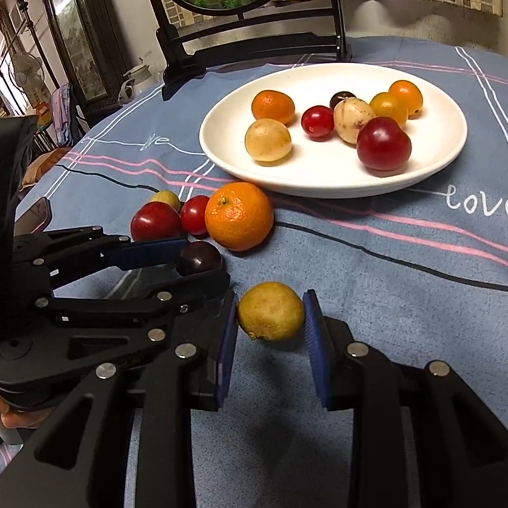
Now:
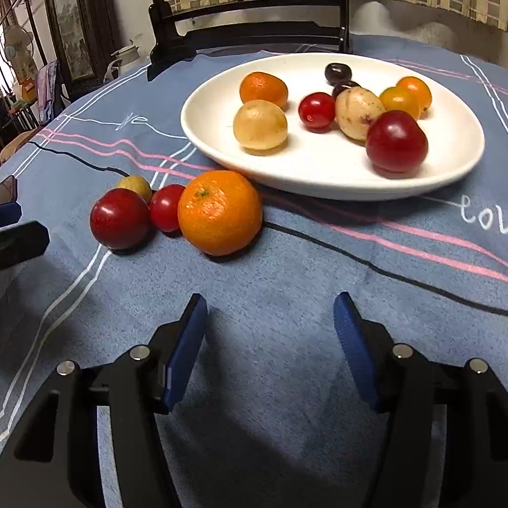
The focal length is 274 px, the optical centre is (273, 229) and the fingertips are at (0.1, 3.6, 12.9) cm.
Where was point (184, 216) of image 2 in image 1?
[210, 221]
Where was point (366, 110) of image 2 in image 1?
[358, 117]
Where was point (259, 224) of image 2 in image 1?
[271, 224]
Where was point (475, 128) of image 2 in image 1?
[460, 122]
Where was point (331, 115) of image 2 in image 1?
[331, 124]
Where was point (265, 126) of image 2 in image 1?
[271, 141]
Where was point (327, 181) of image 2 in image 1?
[325, 185]
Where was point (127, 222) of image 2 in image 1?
[163, 228]
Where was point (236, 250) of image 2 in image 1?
[253, 245]
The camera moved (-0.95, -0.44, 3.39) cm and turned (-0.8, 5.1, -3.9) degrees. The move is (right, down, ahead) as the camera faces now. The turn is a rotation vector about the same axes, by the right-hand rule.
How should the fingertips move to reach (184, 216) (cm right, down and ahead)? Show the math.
In image 1: (210, 221)
Lens distortion: small
With the camera's turn undone = (210, 221) rotated by (0.8, -5.1, 3.9) degrees = (185, 212)
Shift in y = 212 - 216 = -4 px, too small to triangulate
Depth: about 13.3 cm
Right of the camera: about -4.5 cm
Down from the camera: about -0.7 cm
From the fingertips = (right, down, depth) - fingertips = (-4.5, -0.7, 13.3) - (0.1, 3.6, 12.9) = (-4.6, -4.3, 0.4) cm
Would the fingertips close on that exact spot? no
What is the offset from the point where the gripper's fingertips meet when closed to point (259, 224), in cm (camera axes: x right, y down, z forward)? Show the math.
In image 1: (271, 224)
Lens distortion: small
With the camera's turn undone = (271, 224) rotated by (0.8, -5.1, 3.9) degrees = (247, 219)
Shift in x = 247 - 259 = -12 px
Pixels from centre = 247 - 273 = -26 px
Depth = (focal length * move right - pixels from centre * move ahead) / shift = (274 * (-0.95) - (-26) * 3.39) / (-12) = (-260.3 - (-88.14)) / (-12) = -172.16 / (-12) = 14.3 cm
Right of the camera = (x - centre x) * depth / focal length = (259 - 273) * 14.3 / 274 = -0.7 cm
Down from the camera = (y - centre y) * depth / focal length = (224 - 229) * 14.3 / 274 = -0.3 cm
From the fingertips = (right, down, depth) - fingertips = (-0.7, -0.3, 14.3) - (0.1, 3.6, 12.9) = (-0.8, -3.9, 1.4) cm
Would the fingertips close on that exact spot? no
